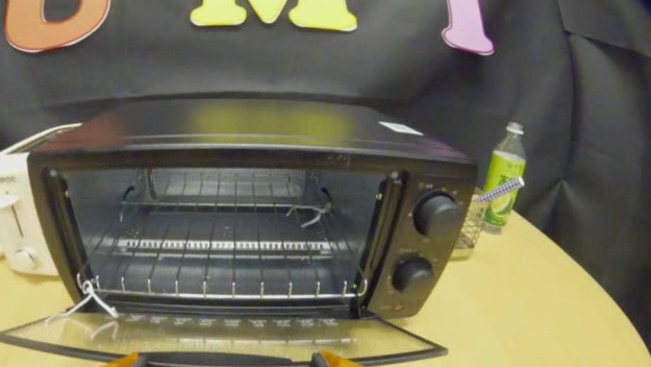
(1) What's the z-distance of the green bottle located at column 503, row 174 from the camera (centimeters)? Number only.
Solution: 48.5
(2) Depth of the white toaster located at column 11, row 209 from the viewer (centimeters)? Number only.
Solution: 21.9
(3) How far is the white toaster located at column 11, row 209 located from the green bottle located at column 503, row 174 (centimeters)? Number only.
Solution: 63.2
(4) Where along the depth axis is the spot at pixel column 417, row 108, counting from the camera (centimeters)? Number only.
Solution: 69.5
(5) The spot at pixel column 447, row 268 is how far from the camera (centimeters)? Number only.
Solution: 41.9
